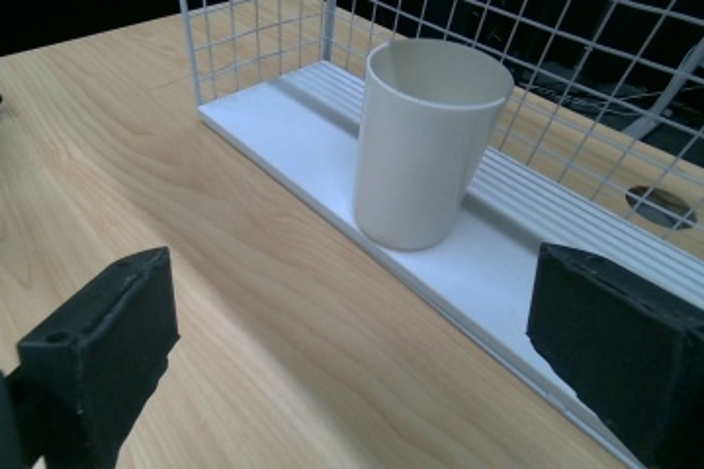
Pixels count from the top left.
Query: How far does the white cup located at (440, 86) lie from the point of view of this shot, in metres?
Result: about 0.243 metres
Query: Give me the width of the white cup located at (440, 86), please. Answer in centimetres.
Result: about 6.3 centimetres
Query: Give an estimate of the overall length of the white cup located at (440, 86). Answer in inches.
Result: about 4.6 inches
